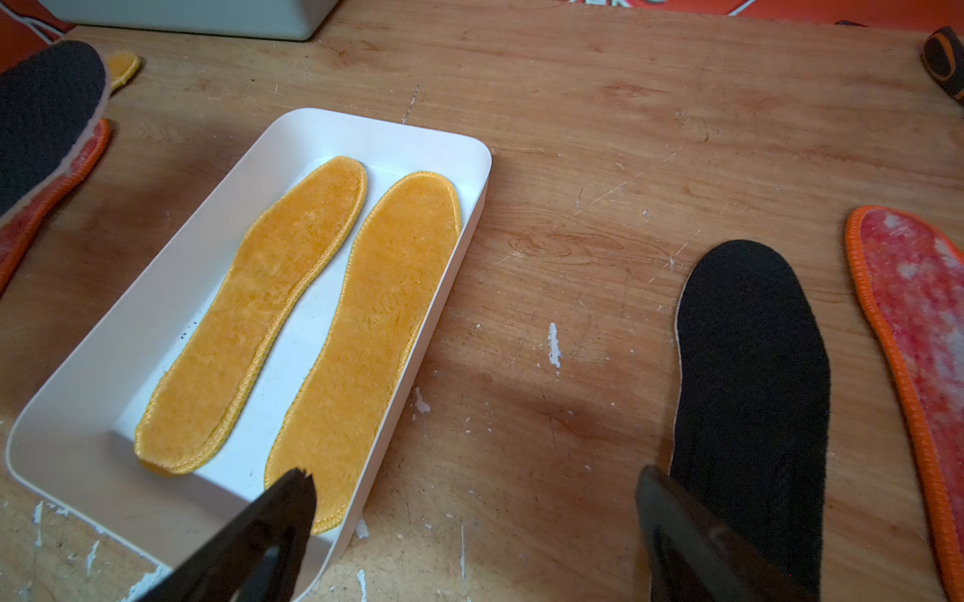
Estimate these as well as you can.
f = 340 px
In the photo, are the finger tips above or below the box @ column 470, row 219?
Below.
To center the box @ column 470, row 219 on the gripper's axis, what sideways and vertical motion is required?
Left by 0.3 cm and up by 2.8 cm.
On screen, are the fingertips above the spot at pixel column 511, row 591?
Yes.
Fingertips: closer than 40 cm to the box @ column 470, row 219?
Yes.
